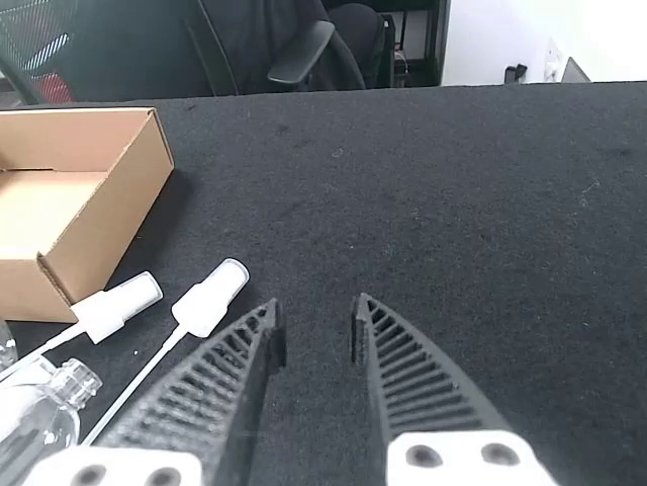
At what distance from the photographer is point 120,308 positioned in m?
0.238

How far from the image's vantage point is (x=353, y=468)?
0.622 ft

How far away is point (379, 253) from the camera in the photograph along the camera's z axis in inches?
10.47

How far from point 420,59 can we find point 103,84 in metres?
1.200

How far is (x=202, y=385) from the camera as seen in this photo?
0.100 metres

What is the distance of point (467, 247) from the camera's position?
0.264 metres

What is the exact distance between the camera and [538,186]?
0.295 m

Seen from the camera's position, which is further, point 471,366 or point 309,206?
point 309,206

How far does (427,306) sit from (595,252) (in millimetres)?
101

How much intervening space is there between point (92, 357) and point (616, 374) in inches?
9.81

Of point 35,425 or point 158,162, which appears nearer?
point 35,425

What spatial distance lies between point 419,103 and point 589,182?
145 mm

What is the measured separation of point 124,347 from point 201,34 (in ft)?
1.737

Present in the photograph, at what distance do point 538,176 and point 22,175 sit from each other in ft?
1.254

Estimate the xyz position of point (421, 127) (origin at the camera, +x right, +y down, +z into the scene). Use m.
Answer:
(0.080, -0.086, 0.355)

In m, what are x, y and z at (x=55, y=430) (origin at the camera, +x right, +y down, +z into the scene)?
(-0.118, 0.086, 0.206)

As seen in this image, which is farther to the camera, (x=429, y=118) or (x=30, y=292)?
(x=429, y=118)

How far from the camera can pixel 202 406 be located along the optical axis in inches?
3.73

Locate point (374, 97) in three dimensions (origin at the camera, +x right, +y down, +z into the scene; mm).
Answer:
(49, -121, 393)

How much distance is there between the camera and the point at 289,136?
362 mm

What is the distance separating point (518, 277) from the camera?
24.6cm
